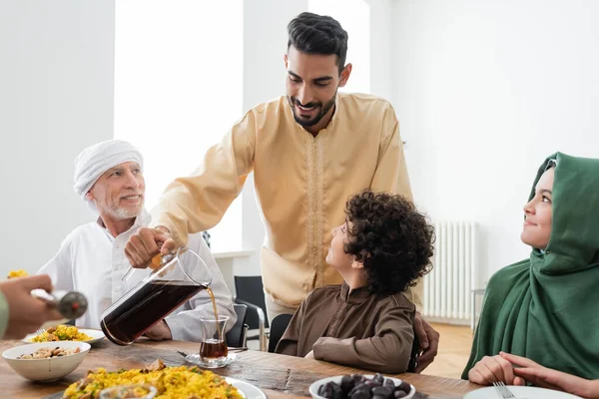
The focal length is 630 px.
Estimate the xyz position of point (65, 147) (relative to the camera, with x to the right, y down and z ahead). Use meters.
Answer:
(-1.22, -0.27, 3.27)

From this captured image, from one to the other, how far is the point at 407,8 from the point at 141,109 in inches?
162

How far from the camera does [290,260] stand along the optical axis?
226 centimetres

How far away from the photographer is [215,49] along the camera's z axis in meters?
4.88

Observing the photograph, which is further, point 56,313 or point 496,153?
point 496,153

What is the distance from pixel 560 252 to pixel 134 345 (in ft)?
4.05

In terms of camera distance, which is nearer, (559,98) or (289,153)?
(289,153)

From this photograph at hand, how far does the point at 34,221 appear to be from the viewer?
3.09 meters

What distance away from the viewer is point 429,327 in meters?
1.89

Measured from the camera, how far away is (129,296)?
145 centimetres

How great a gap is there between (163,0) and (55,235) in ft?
6.83

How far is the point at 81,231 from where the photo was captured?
8.13 feet

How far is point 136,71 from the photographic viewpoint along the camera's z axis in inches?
169

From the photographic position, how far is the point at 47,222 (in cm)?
317

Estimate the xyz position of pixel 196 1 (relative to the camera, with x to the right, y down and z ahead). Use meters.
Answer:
(-0.79, -1.51, 4.77)

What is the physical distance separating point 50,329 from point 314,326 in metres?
0.77

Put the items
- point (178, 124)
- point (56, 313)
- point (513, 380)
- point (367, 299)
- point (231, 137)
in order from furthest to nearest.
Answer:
1. point (178, 124)
2. point (231, 137)
3. point (367, 299)
4. point (513, 380)
5. point (56, 313)

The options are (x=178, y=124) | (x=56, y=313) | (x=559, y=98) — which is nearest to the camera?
(x=56, y=313)

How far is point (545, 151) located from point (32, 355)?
5.80 m

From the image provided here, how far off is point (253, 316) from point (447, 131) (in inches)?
154

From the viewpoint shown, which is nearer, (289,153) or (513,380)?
(513,380)

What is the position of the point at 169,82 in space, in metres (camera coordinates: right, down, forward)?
(-0.96, -0.87, 4.62)

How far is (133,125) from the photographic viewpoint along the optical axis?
4.30 meters
